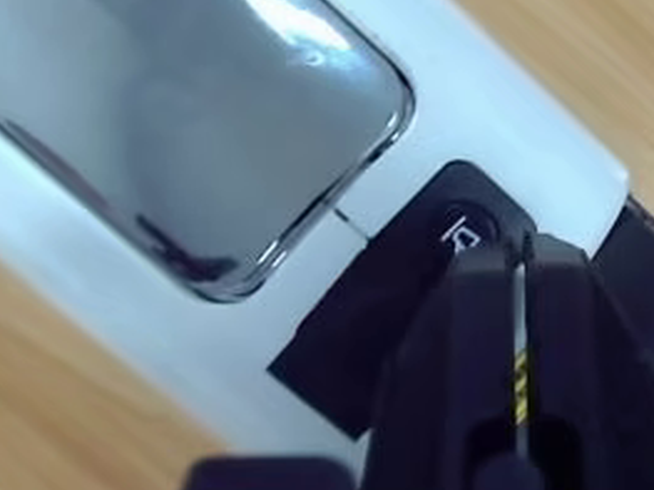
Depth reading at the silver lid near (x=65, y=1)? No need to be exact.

approximately 0.13 meters

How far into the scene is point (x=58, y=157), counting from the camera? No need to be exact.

approximately 0.13 meters

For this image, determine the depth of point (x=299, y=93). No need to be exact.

approximately 0.12 meters

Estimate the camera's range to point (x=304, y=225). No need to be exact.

approximately 0.12 meters

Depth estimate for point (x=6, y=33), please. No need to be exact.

approximately 0.13 meters

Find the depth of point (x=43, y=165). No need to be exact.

approximately 0.13 meters

